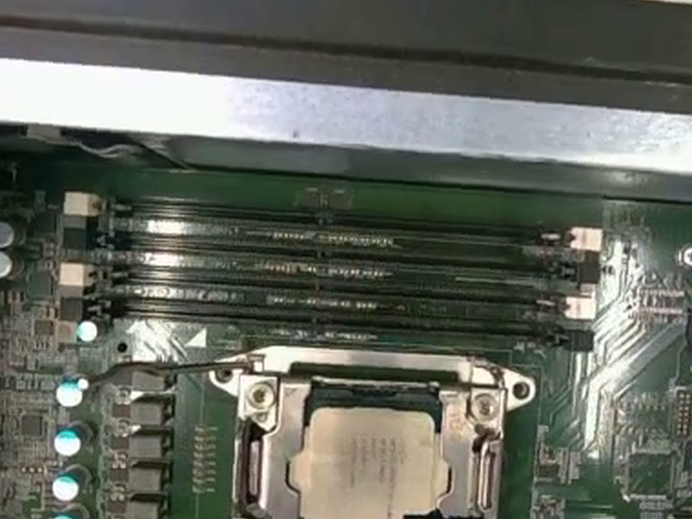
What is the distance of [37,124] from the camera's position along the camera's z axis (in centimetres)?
8.2

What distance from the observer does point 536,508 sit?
23.3 cm

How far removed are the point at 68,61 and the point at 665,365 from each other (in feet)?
0.69

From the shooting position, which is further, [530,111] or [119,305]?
[119,305]

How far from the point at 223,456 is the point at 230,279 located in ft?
0.19

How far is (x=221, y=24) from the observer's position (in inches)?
3.09

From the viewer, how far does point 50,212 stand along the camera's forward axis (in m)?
0.23

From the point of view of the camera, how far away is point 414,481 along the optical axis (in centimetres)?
22.4

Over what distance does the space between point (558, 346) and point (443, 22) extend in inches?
6.45

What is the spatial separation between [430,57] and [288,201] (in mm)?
154

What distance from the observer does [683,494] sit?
0.23 m

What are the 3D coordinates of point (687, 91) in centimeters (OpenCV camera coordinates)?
(3.9, -1.9, 7.9)

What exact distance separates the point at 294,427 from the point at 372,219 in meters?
0.07

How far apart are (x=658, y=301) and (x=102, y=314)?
0.18 meters

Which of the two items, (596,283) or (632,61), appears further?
(596,283)

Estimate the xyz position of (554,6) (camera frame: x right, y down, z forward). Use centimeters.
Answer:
(2.3, -2.8, 7.8)

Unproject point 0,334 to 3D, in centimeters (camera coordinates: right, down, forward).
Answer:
(-10.8, 2.4, 23.4)

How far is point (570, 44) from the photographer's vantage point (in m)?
0.08

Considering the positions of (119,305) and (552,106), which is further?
(119,305)

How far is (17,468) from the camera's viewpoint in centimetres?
23.5

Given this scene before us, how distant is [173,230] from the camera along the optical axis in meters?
0.23
